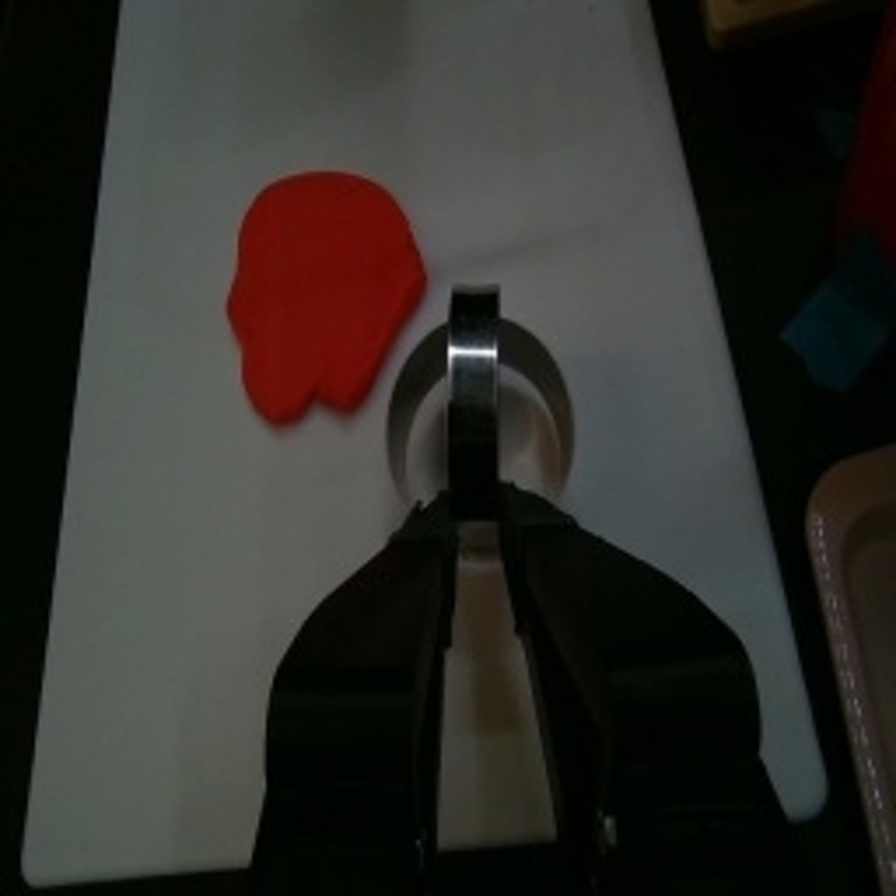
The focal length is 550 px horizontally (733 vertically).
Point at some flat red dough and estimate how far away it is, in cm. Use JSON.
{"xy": [323, 299], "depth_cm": 22.0}
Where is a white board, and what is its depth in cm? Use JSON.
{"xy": [176, 530], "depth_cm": 22.2}
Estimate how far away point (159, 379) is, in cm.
24.6
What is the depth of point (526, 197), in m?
0.23
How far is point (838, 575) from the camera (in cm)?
15.9
